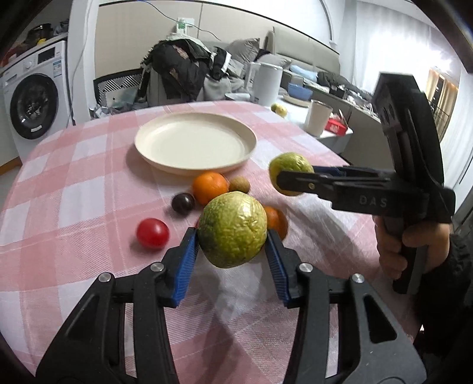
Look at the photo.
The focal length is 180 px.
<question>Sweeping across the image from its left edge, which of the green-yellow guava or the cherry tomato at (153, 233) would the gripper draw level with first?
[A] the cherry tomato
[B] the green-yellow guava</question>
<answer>[A] the cherry tomato</answer>
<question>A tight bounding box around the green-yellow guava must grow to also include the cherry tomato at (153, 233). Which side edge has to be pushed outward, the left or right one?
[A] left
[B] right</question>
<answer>[A] left</answer>
